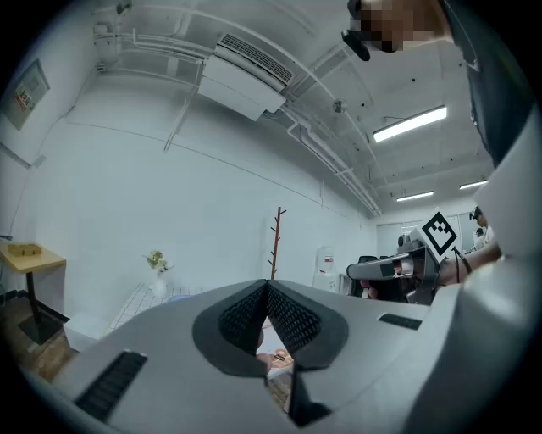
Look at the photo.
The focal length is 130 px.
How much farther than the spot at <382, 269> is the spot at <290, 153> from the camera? About 2.0 m.
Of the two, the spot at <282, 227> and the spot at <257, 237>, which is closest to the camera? The spot at <257, 237>.
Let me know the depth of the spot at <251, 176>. About 1.6 m.
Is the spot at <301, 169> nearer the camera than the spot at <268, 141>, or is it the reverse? The spot at <268, 141>.
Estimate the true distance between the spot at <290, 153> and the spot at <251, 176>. About 1.0 m.
